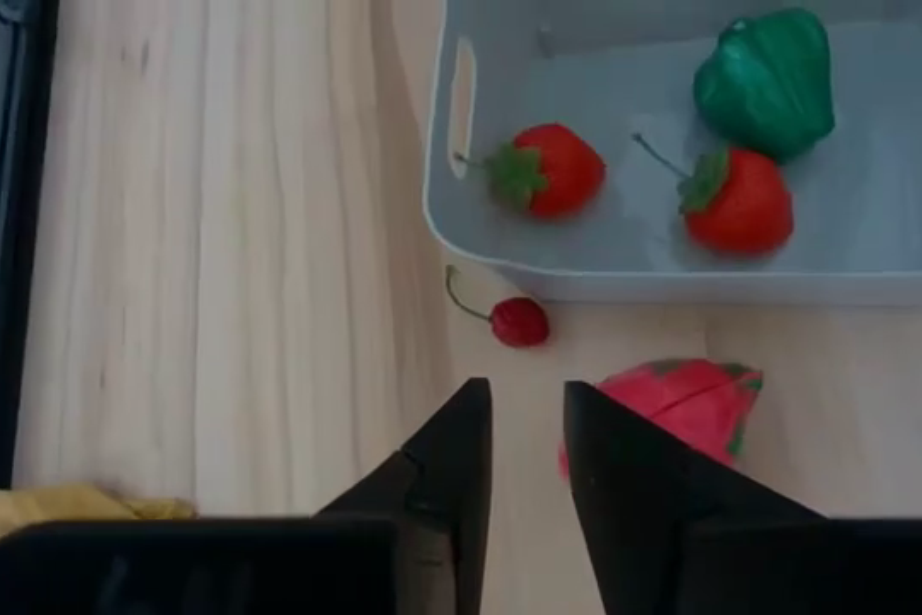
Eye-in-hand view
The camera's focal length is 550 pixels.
Input: Which direction in the image, down or up, should the red cherry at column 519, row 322 be moved toward the produce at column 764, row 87?
Output: up
Input: Which horizontal side of the produce does the robot's hand occupy in the photo?
Output: left
Input: Which way must the produce move to reach the red cherry, left or right?
Output: left
Input: Does 20 cm of forward motion overshoot the red cherry, in terms of where the gripper's fingertips end up? Write 1 for yes and 0 for no.
Output: 1
Input: Would advancing the gripper 5 cm along its pointing direction leave the fingertips short of the point level with the produce? Write 1 for yes and 0 for no.
Output: 1
